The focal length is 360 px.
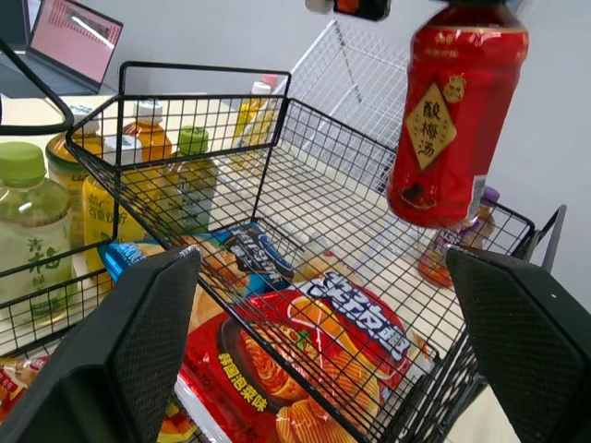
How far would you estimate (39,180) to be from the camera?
27.4 cm

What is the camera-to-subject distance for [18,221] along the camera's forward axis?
264 mm

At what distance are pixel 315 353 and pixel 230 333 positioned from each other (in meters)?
0.071

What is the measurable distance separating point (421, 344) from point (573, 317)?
1.164ft

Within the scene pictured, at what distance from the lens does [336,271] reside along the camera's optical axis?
388 millimetres

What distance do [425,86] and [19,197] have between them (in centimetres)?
29.0

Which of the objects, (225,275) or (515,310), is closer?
(515,310)

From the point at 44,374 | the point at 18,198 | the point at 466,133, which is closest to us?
the point at 44,374

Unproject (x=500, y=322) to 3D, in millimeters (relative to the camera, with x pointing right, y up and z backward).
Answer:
(44, -21, -78)

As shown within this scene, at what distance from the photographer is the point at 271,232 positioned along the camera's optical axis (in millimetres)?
430

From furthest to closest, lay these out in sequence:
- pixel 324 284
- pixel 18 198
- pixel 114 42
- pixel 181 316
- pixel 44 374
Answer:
pixel 114 42 → pixel 324 284 → pixel 18 198 → pixel 181 316 → pixel 44 374

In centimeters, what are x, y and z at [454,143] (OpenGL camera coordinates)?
(8.2, 4.1, -18.5)

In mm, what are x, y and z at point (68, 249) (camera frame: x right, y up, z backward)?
(-196, -22, -308)

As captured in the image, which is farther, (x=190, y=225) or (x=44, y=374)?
(x=190, y=225)

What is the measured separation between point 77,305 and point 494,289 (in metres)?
0.368

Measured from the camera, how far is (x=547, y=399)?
0.064m

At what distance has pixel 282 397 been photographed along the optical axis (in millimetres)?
252

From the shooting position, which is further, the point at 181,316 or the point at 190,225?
the point at 190,225

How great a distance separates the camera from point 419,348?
0.366 m

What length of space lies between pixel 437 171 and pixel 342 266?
0.743 feet

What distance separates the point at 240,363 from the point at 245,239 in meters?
0.168

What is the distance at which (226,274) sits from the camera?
34.7 cm

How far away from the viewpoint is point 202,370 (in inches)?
9.81
